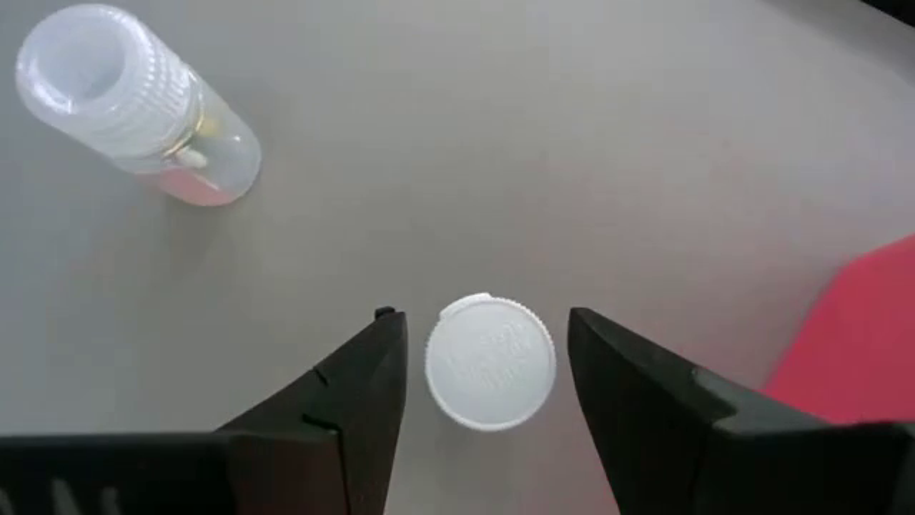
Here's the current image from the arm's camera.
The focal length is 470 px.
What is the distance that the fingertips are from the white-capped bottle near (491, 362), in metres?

0.014 metres

